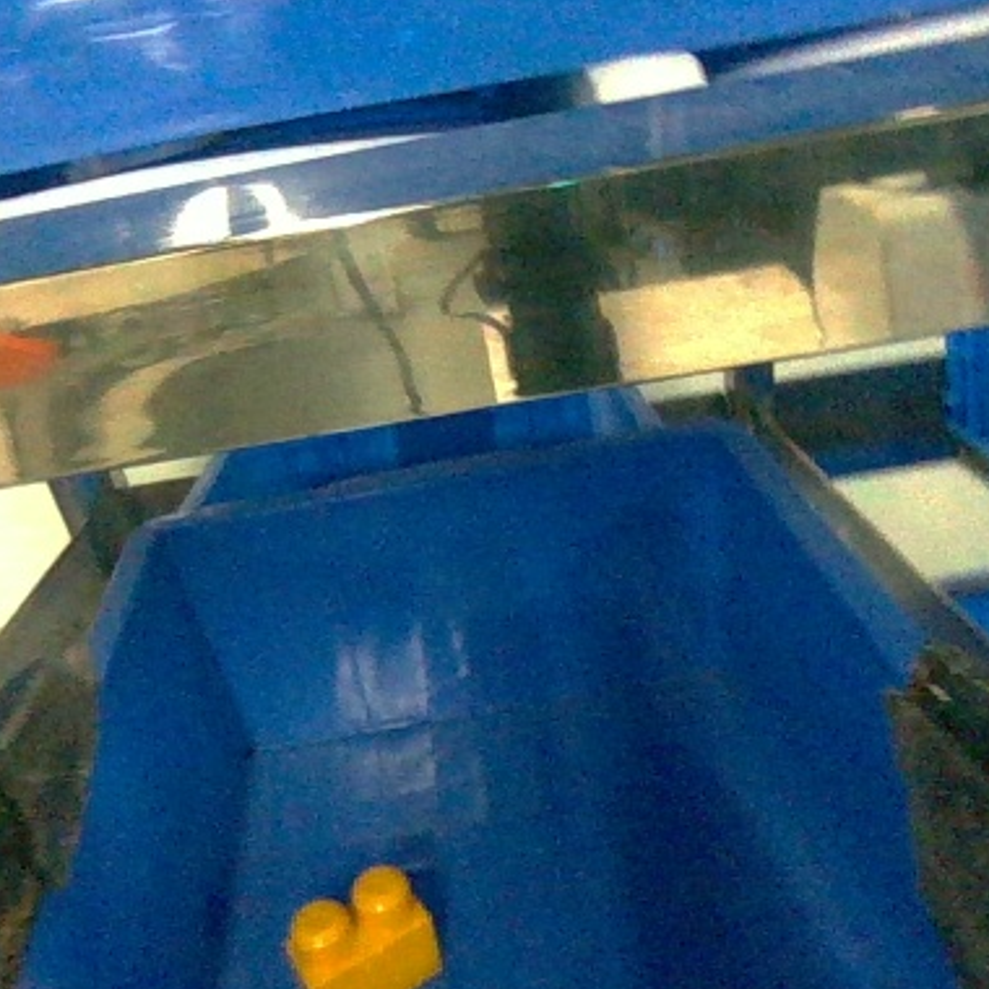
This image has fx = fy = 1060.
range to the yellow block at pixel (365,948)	0.471 meters
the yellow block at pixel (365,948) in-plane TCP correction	left 0.018 meters, down 0.359 meters
